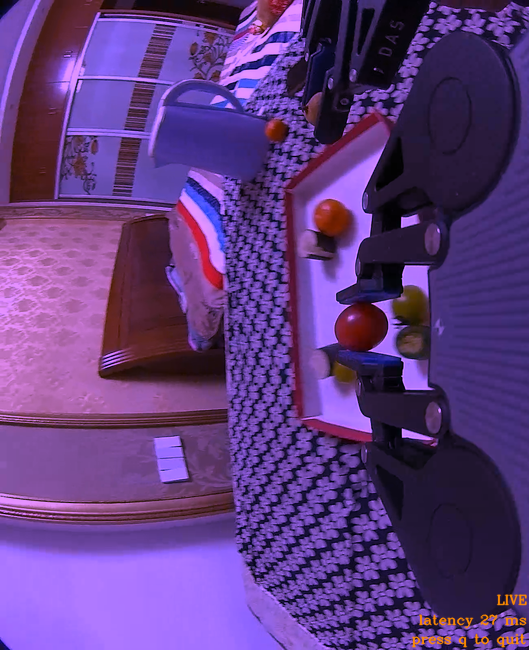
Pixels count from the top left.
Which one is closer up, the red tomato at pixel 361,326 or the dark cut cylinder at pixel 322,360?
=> I'd say the red tomato.
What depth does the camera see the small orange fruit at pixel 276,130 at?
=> Roughly 46.6 cm.
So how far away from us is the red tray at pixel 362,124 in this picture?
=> I'd estimate 27.0 cm.
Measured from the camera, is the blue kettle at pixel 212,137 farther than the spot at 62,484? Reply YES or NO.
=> NO
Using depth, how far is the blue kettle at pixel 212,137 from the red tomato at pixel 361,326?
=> It's about 55.0 cm.
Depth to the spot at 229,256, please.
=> That's 68.0 cm.
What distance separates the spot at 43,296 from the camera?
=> About 140.0 cm from the camera.
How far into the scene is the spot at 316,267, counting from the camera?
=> The camera is 38.6 cm from the spot at 316,267.
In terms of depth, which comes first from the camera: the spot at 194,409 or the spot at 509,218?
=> the spot at 509,218
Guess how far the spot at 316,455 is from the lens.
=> Roughly 37.5 cm from the viewpoint.
